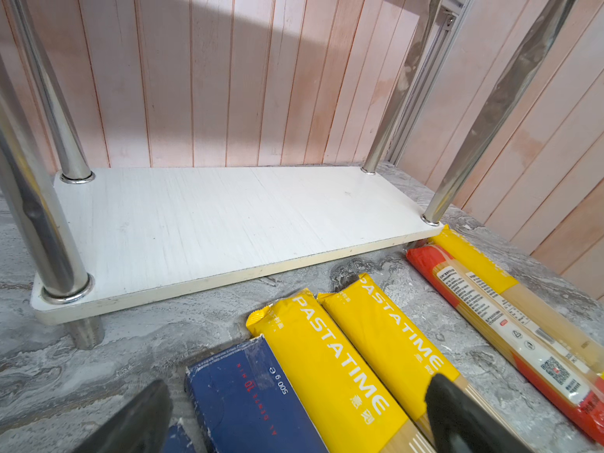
**Question:** The yellow PASTATIME bag at <369, 432>, left or right of the fingertips, and how much? Use centimeters. Digits only. Use signs: + is right.
**Answer:** 5.7

**Question:** Report the horizontal and vertical correction that brings the gripper in line with the narrow blue box at <252, 414>. Use centimeters. Digits only. Positive means right and up.
**Answer:** -3.2, -10.2

**Question:** wrist camera: gripper needs up or down to point at the yellow PASTATIME bag at <369, 432>?
**Answer:** down

**Question:** What forward advance puts the fingertips level with the yellow PASTATIME bag at <369, 432>? Use centimeters. Digits only.
**Answer:** 5.9

**Question:** Is the narrow blue box at <252, 414> still farther away than 3 cm along the line the tool tip is pointing? Answer yes or no.
**Answer:** Yes.

